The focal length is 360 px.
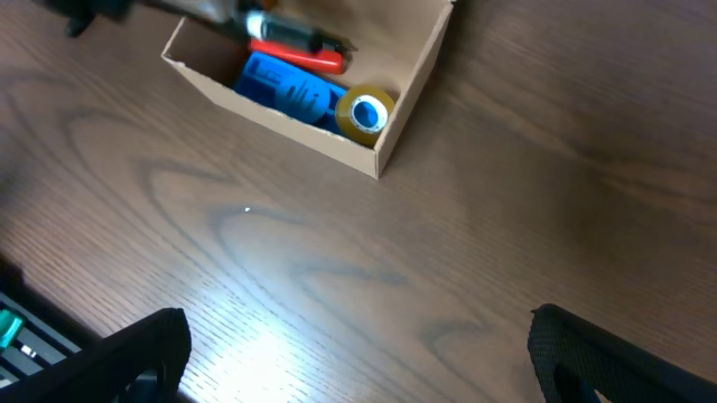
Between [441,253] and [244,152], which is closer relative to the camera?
[441,253]

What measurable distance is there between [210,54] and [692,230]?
0.478 meters

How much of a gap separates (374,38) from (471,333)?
0.303 m

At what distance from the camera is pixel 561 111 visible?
1.180 ft

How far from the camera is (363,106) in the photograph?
1.107 ft

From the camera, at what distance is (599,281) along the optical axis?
335 mm

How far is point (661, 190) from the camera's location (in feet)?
1.125

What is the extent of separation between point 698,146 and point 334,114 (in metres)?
0.351

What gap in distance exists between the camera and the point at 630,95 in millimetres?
358

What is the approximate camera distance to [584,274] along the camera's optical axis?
337mm

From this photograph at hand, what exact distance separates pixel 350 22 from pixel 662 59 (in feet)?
1.034

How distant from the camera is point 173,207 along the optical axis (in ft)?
1.216

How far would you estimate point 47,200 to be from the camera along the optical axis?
0.381m

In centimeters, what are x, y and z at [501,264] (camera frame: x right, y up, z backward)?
(13.8, -6.1, -34.3)

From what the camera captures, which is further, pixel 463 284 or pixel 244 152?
pixel 244 152

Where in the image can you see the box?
[280,127]

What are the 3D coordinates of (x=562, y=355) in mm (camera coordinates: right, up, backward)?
(45, -34, -78)
